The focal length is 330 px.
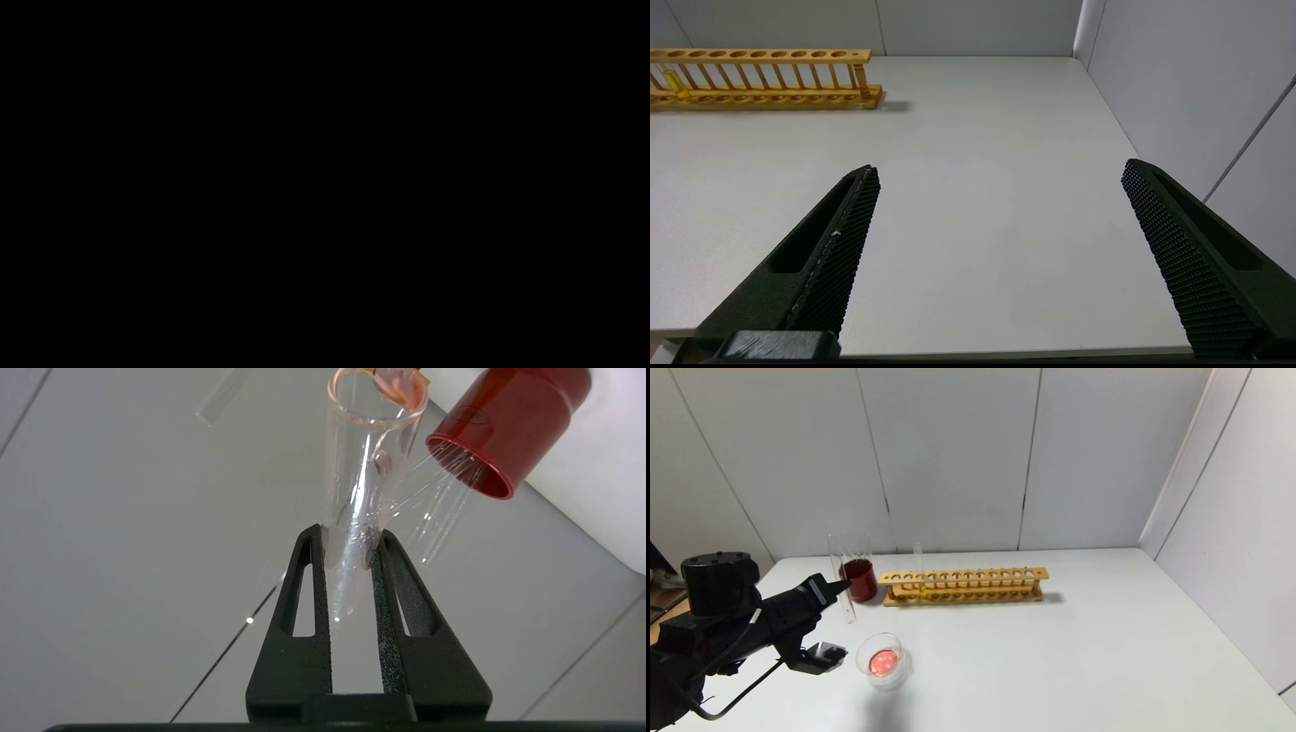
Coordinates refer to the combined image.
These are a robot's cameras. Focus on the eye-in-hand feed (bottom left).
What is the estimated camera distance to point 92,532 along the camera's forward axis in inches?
17.84

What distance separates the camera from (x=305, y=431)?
429mm

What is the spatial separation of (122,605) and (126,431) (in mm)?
246

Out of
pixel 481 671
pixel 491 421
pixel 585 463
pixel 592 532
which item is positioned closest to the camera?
pixel 491 421

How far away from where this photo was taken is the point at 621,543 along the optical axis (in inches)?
15.43

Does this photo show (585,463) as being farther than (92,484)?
No

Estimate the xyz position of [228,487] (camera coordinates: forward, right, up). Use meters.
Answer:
(0.443, -0.123, 0.081)

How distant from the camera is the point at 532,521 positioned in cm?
44.4

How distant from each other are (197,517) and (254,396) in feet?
0.59

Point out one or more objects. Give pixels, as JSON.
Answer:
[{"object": "tube", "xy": [371, 444]}]

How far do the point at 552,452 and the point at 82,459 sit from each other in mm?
568

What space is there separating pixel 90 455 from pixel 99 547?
0.13 meters

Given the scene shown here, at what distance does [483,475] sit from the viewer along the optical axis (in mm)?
285

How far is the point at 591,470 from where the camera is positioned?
310 millimetres

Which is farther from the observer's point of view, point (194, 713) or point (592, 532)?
point (194, 713)

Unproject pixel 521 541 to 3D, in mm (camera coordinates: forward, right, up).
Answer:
(450, 281, 8)

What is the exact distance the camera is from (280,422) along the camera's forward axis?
42.7 cm

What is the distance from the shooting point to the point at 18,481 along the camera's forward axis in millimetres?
436
